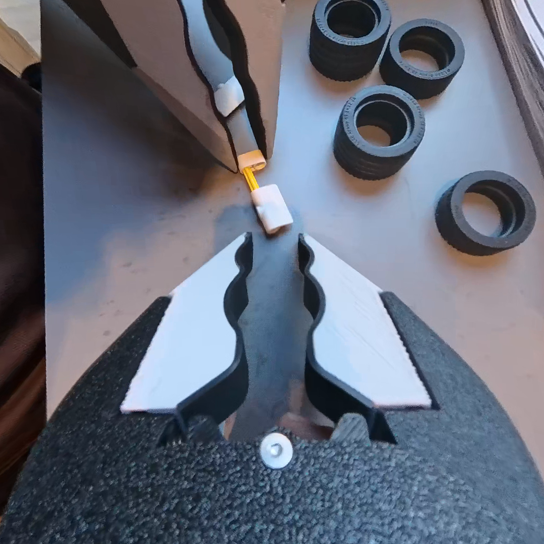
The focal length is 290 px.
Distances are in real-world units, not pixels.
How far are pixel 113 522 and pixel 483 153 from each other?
0.698 feet

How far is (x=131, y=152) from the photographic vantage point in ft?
0.55

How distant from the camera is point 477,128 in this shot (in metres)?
0.16

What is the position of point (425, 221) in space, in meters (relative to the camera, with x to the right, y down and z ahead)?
(0.084, -0.028, 0.154)

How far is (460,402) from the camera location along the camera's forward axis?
0.06 metres

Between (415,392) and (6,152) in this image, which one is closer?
(415,392)

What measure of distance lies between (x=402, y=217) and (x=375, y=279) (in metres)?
0.04

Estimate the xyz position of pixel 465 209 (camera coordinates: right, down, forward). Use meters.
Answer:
(0.106, -0.034, 0.154)

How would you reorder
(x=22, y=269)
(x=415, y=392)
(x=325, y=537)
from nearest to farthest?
1. (x=325, y=537)
2. (x=415, y=392)
3. (x=22, y=269)

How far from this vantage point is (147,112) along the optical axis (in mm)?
172

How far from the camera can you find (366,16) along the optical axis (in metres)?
0.16

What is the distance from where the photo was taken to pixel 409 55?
17.3 cm

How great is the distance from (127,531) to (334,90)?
0.671 ft

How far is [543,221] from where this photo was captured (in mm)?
151

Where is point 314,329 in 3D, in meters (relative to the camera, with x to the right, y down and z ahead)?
(0.012, 0.016, 0.082)

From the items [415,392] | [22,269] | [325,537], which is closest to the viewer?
[325,537]

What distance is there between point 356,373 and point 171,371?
0.147 feet

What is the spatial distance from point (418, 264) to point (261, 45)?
0.13 m

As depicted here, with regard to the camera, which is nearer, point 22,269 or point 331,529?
point 331,529

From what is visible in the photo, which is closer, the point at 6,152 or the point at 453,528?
the point at 453,528

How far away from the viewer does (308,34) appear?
179 millimetres

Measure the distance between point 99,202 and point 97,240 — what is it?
2.3 cm

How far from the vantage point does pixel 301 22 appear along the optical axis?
0.592ft
